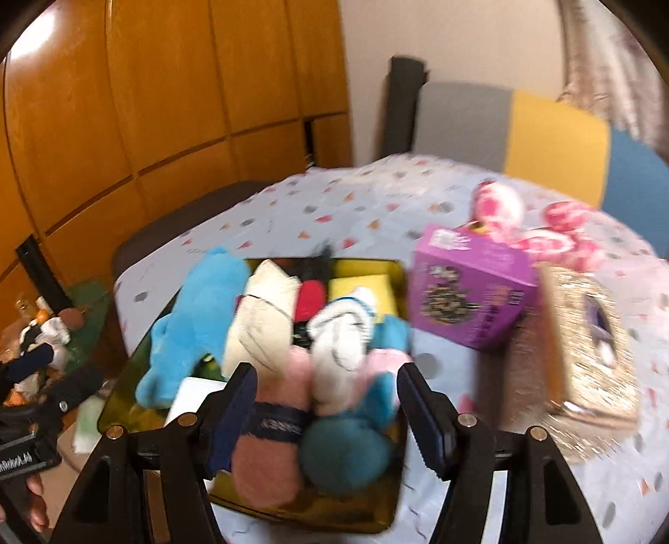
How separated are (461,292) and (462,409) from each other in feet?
0.36

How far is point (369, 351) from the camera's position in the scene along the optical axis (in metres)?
0.21

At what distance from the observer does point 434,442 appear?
64mm

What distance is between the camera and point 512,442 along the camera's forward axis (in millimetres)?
58

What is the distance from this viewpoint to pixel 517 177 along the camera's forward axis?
700 mm

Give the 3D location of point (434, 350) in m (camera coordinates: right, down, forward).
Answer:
(0.107, 0.081, 0.258)

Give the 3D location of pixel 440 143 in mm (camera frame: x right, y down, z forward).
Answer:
(401, -492, 863)

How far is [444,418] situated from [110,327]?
3.453 ft

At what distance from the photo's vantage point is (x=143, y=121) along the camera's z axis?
22.95 inches

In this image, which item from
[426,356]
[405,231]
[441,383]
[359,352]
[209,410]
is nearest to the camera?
[209,410]

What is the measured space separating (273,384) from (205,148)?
932 mm

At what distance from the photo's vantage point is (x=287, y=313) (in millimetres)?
206

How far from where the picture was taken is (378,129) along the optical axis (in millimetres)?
1283

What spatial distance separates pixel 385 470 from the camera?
0.426 ft

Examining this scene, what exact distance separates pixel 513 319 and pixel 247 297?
239 mm

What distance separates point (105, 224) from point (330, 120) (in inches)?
43.85

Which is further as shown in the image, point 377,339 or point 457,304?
point 457,304

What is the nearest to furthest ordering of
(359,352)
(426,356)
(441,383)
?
(359,352) < (441,383) < (426,356)

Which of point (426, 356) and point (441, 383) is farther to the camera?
point (426, 356)

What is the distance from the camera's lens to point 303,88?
101.5 cm

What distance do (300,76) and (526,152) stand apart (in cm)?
97.9

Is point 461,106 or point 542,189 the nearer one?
point 542,189

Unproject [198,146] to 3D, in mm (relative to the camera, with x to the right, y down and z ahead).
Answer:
(-476, -460, 779)
